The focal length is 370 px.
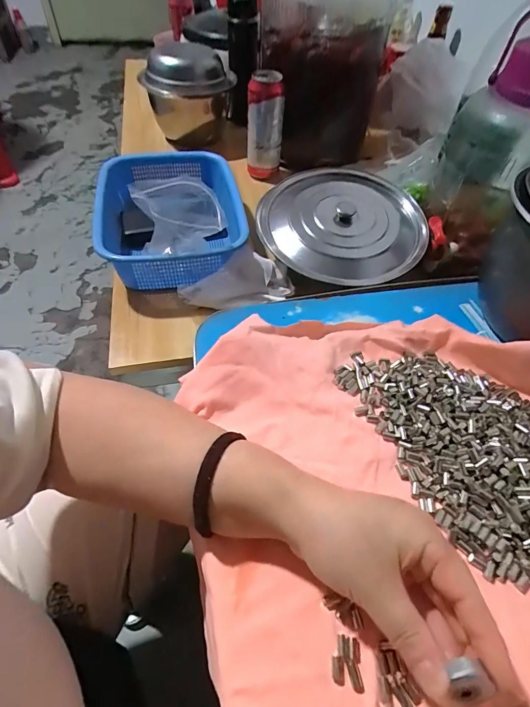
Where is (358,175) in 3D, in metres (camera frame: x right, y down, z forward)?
(0.146, -0.277, 0.576)

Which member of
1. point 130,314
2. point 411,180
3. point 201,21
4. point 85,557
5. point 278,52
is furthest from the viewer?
point 201,21

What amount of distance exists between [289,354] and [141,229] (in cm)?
36.7

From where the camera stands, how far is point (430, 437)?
0.999 ft

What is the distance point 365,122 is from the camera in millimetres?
767

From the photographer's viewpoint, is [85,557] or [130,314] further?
[130,314]

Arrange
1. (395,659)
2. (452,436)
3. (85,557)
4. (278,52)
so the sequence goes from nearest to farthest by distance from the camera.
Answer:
(395,659), (452,436), (85,557), (278,52)

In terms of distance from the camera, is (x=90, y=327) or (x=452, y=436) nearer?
(x=452, y=436)

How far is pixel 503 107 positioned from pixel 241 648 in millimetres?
599

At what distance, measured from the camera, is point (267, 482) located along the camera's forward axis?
225 millimetres

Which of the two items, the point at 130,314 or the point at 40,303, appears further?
the point at 40,303

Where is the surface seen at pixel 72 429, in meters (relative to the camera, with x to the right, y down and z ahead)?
(-0.130, 0.051, 0.248)

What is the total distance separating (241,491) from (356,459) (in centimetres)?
11.4

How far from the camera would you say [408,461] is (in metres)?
0.297

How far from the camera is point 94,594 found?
0.358 metres

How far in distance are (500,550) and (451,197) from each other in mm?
448

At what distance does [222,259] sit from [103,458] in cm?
33.3

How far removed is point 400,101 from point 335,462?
2.548 feet

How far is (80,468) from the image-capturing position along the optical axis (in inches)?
9.71

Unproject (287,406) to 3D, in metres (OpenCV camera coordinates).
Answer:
(0.020, 0.047, 0.326)

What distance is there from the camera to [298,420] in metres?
0.318

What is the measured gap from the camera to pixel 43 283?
1.184 metres

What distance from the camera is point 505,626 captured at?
0.236 metres
